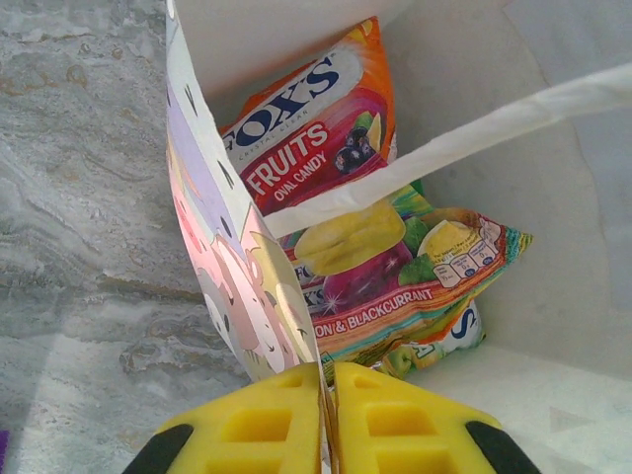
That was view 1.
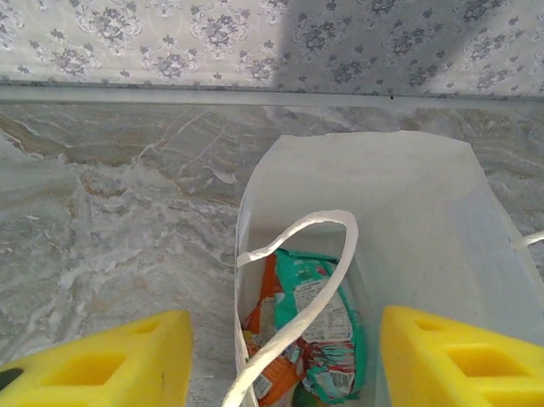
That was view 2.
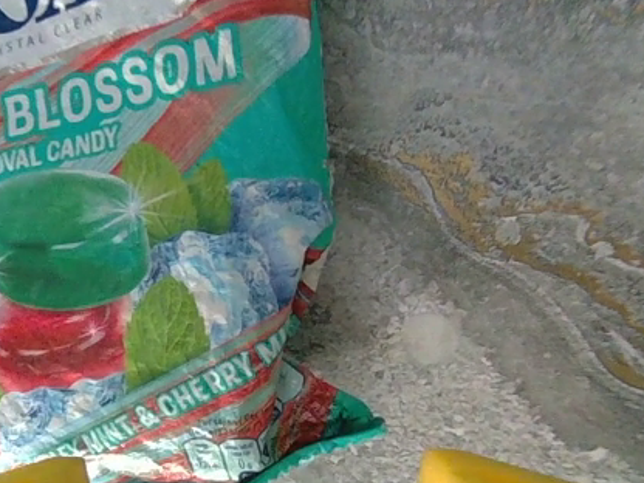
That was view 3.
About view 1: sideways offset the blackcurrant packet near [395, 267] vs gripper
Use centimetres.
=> Right 3.0 cm
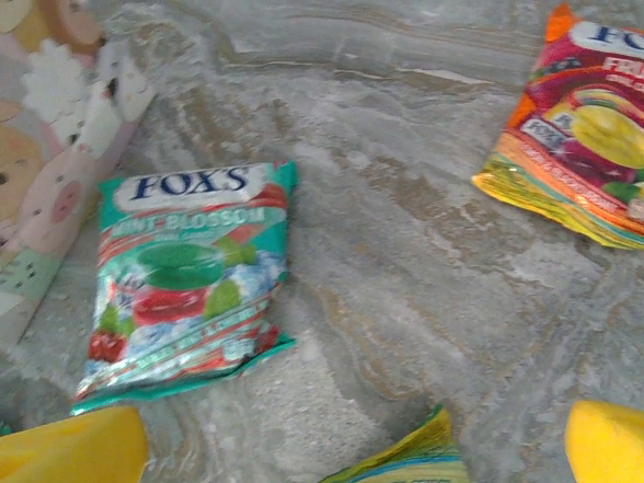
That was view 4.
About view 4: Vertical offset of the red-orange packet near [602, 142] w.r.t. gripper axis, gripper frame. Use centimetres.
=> Up 2.9 cm
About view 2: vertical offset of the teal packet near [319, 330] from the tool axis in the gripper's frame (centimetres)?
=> Down 19.2 cm
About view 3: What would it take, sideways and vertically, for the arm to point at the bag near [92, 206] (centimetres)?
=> Left 3.4 cm, up 2.6 cm
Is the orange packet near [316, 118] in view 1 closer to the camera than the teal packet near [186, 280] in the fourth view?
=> Yes
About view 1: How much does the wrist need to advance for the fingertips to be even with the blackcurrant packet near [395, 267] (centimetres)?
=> 7.7 cm
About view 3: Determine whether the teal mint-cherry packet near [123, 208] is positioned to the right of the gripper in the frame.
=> No
